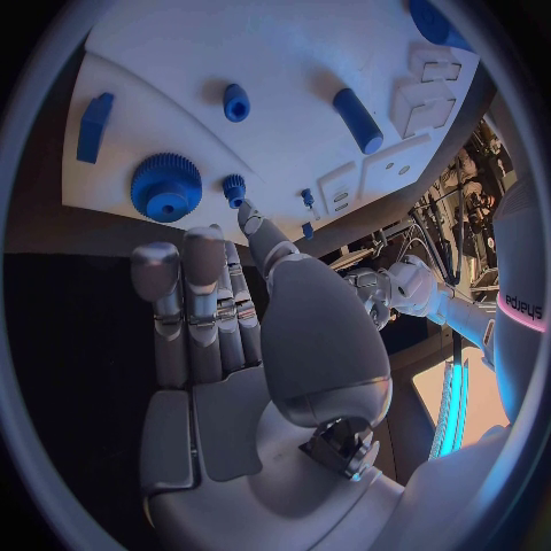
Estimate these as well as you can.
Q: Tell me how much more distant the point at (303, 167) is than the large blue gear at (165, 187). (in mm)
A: 58 millimeters
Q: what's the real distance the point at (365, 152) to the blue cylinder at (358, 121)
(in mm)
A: 16 millimeters
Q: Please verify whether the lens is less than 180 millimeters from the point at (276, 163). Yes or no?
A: yes
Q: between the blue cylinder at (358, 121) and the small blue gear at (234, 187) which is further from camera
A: the small blue gear
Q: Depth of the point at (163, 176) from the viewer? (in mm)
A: 85 millimeters
